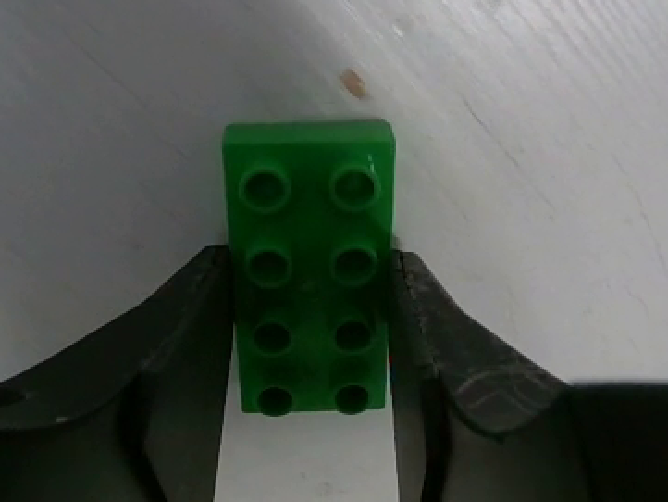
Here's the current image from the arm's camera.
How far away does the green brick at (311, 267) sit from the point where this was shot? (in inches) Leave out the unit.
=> 5.5
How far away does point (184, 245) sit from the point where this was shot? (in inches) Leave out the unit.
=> 5.9
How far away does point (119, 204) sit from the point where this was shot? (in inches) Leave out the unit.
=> 5.7
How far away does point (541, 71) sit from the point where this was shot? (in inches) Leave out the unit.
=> 5.4
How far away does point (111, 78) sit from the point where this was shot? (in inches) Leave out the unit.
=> 5.2
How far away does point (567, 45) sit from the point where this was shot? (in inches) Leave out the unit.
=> 5.3
